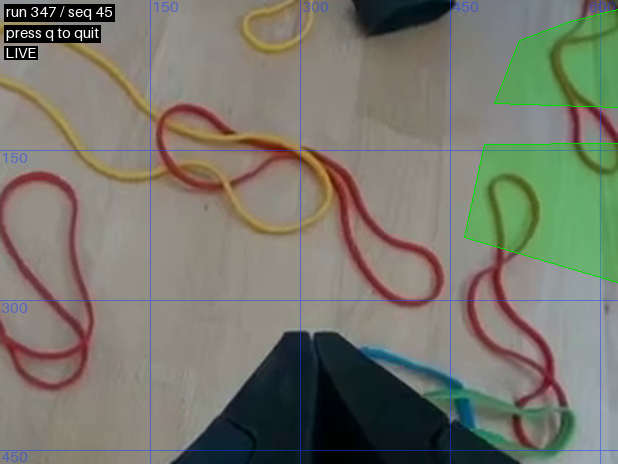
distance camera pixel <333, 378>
3.4 inches

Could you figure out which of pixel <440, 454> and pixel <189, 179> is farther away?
Pixel <189, 179>

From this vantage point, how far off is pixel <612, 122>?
15.2 inches

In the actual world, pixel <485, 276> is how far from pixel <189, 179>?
5.5 inches

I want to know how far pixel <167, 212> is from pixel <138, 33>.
3.3 inches

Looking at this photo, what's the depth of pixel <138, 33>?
11.1 inches

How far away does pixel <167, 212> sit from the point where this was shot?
10.1 inches

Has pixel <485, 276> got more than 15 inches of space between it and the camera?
Nope

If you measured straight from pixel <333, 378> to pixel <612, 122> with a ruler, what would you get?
13.7 inches

